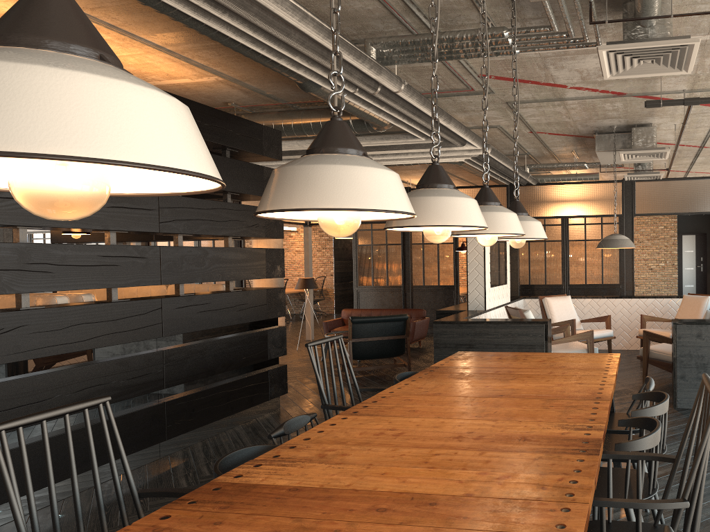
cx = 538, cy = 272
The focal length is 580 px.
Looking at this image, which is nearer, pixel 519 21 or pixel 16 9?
pixel 16 9

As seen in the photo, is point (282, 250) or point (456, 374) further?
point (282, 250)

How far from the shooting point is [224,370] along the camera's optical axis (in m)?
4.89

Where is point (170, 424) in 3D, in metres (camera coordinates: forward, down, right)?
(4.33, 1.15, -2.75)

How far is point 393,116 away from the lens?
16.6 ft

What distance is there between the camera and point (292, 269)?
1598cm

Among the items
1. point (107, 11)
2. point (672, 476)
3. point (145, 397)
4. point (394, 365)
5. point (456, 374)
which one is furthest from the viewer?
point (394, 365)

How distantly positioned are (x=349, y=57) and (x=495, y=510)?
3014 millimetres

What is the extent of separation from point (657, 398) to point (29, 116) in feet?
9.43

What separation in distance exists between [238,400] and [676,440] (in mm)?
3756

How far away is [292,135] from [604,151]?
387cm

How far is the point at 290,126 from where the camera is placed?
5.88 metres

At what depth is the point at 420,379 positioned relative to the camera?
317cm

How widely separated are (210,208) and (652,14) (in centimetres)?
376

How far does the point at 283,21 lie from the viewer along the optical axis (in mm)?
3144

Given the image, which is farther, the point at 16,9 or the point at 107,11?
the point at 107,11

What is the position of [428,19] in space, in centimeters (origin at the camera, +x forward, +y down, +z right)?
(396, -173, -76)

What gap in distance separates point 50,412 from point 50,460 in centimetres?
14

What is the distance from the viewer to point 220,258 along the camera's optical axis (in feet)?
16.0

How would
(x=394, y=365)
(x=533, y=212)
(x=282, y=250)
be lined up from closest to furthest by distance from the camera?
(x=282, y=250) < (x=394, y=365) < (x=533, y=212)

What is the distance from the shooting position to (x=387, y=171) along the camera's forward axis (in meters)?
1.31

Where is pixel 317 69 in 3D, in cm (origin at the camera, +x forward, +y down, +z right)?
(382, -134, -147)

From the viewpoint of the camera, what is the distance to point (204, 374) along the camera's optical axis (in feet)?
15.3
